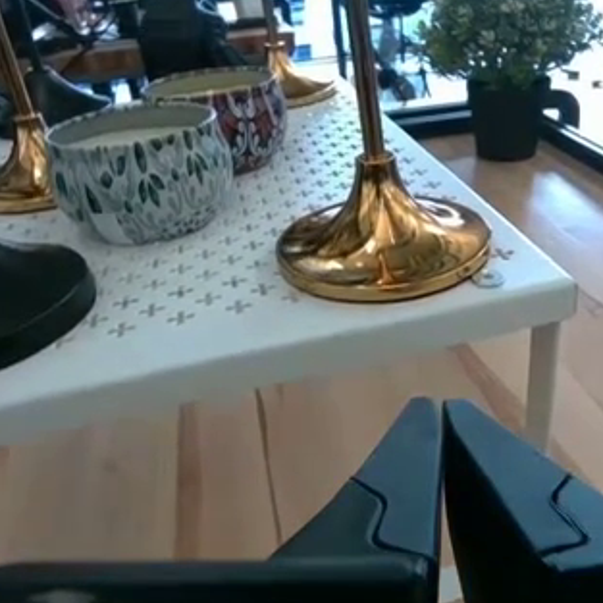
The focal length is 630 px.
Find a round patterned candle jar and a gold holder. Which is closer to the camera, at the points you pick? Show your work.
Round patterned candle jar: pixel (139, 157), depth ≈ 19.4 cm
Gold holder: pixel (12, 187), depth ≈ 25.6 cm
Comparison: 19.4 < 25.6
Answer: round patterned candle jar
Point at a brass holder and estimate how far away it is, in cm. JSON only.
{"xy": [388, 245], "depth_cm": 17.4}
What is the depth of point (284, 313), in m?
0.168
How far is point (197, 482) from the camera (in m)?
0.306
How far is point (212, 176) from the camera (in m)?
0.210
